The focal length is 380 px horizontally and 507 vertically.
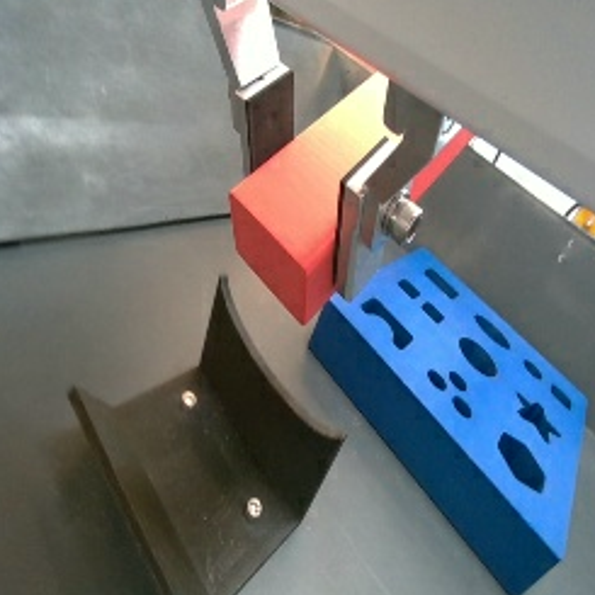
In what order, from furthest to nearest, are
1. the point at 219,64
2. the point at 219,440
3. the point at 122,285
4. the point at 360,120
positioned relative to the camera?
the point at 219,64 > the point at 122,285 > the point at 219,440 > the point at 360,120

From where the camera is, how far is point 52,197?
0.329 metres

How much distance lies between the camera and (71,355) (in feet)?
0.888

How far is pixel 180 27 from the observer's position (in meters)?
0.444

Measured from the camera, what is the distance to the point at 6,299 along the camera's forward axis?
27.8 cm

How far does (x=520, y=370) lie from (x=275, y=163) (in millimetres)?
372

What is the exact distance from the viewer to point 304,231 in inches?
5.28

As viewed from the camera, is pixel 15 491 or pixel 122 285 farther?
pixel 122 285

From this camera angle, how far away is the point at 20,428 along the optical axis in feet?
0.744

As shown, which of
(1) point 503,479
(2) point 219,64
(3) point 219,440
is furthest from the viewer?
(2) point 219,64

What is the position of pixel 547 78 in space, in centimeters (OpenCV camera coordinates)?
(3.8, -2.5, 5.8)

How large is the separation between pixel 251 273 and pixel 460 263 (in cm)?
33.5

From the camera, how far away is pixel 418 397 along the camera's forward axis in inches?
12.26

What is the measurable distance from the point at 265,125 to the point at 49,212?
27.2 centimetres

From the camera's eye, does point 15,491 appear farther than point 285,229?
Yes

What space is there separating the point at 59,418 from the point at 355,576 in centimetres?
21.0

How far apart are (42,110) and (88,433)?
24.7 centimetres

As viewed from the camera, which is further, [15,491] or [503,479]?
[503,479]

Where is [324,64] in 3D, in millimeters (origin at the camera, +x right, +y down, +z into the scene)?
(45, -296, 642)

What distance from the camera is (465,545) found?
0.990 feet

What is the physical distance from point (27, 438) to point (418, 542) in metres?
0.275

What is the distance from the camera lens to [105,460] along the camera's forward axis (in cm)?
19.7

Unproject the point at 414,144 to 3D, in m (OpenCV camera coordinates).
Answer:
(0.031, -0.031, 0.103)
